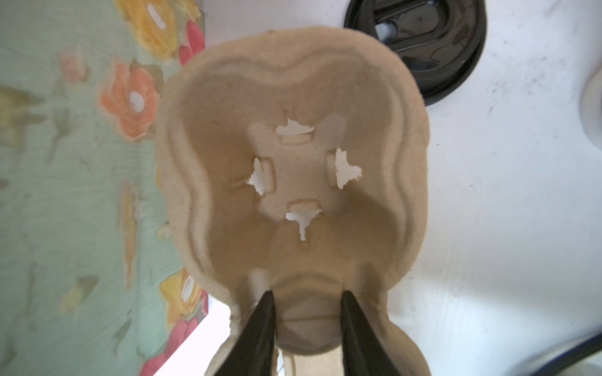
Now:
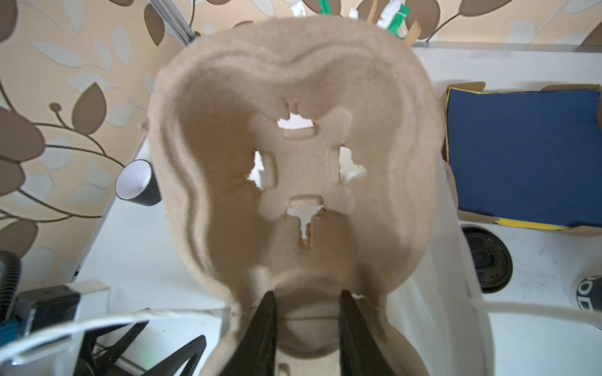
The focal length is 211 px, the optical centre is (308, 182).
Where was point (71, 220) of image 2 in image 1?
out of view
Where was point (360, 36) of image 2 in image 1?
moved
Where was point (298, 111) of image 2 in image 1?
moved
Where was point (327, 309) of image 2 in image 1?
moved
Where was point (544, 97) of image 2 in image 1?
out of view
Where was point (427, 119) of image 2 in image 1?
moved
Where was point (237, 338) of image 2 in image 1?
on the gripper
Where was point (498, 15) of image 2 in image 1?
out of view
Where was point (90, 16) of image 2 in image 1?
out of view
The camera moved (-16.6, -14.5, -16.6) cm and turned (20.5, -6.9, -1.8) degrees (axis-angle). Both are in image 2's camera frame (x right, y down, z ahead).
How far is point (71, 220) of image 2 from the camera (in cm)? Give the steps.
Same point in image 1: out of view, so can't triangulate
Depth by eye ≈ 48.4 cm
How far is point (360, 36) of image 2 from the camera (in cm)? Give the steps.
Same point in image 1: it moved, so can't triangulate
Depth by eye ≈ 6.5 cm
